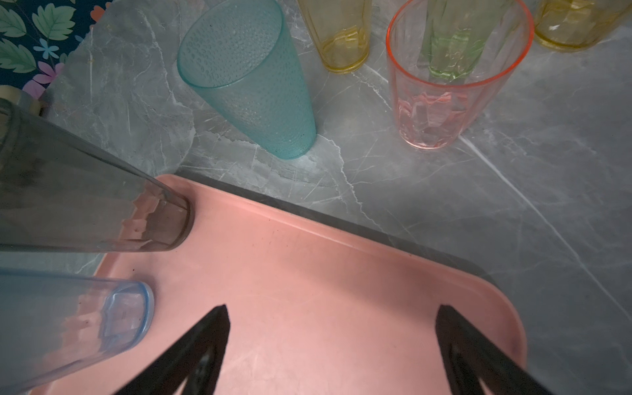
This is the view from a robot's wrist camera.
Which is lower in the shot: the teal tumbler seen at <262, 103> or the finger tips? The finger tips.
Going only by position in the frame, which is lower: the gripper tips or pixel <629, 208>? The gripper tips.
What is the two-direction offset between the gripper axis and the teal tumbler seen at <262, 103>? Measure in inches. Left 1.8 inches / up 2.7 inches.
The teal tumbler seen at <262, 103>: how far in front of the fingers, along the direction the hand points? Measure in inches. 4.0 inches.
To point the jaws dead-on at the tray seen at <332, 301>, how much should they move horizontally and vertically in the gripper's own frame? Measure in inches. Right 0.1 inches / down 2.9 inches.
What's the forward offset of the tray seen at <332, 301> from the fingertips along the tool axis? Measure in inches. 2.6 inches.
